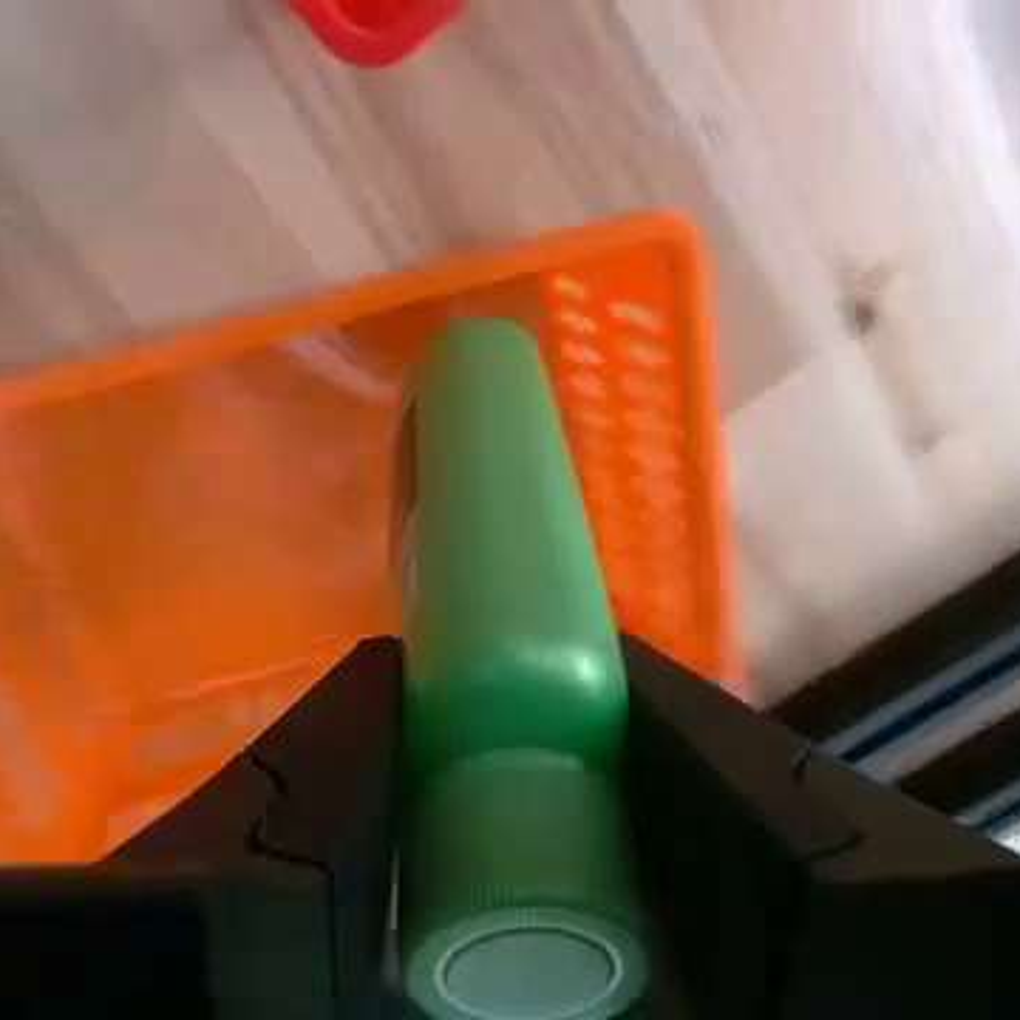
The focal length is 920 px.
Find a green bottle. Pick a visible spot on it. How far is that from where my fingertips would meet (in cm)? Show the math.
Where the fingertips would meet: pixel (508, 670), depth ≈ 10.9 cm
Green bottle: pixel (494, 610), depth ≈ 8.9 cm
Forward = object depth − fingertip depth = 8.9 − 10.9 = -2.0 cm
Right of the fingertips ≈ -0.3 cm
Down from the fingertips ≈ -0.9 cm
Distance = √(forward² + right² + down²) = √((-2.0)² + (-0.3)² + (-0.9)²) = 2.2 cm
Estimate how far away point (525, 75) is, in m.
0.178
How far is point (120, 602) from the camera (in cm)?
21.5
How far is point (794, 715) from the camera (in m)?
0.256
